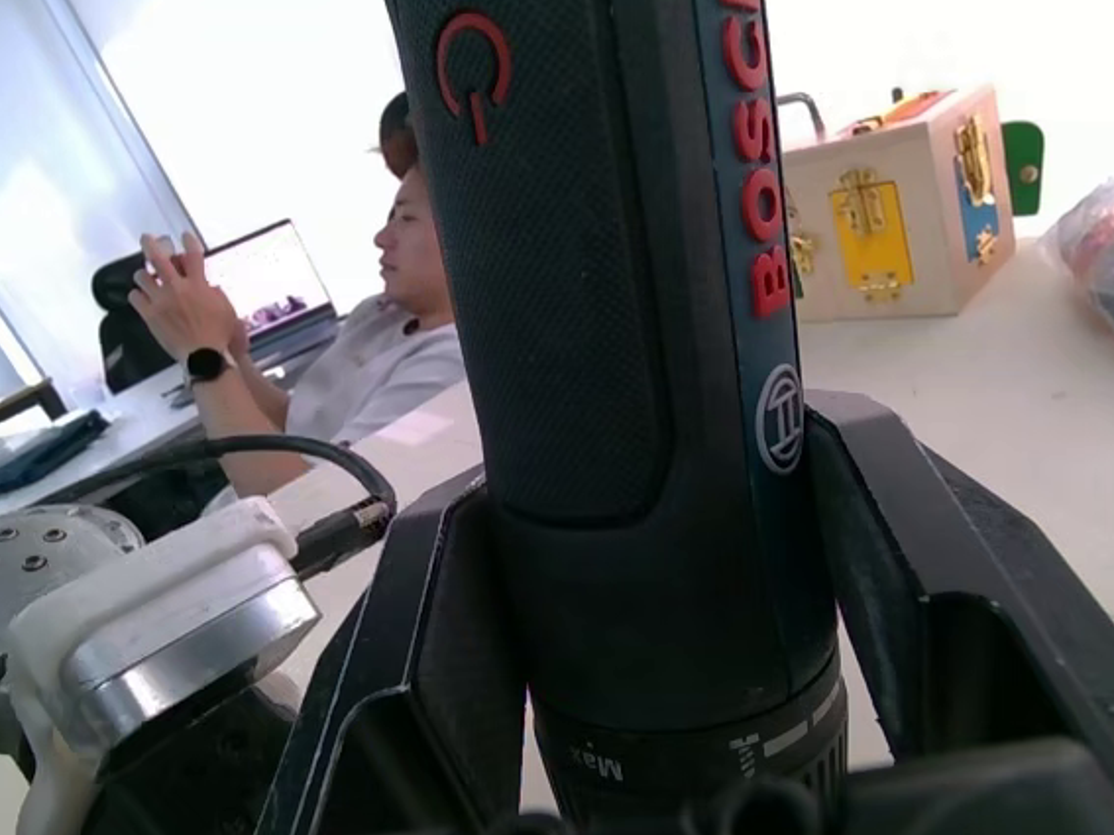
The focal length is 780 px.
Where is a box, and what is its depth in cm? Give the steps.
Pixel: (898, 201)
Endpoints: (889, 110), (909, 315)
Span in the image = √((909 − 889)² + (315 − 110)²) = 206 px
Real span ≈ 13.6 cm
Depth = focal length × real span / span in the image = 780 × 13.6 / 206 = 51.5 cm
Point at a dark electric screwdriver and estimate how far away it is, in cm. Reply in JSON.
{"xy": [596, 124], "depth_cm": 6.3}
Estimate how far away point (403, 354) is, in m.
0.95
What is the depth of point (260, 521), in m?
0.13
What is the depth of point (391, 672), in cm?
6.2
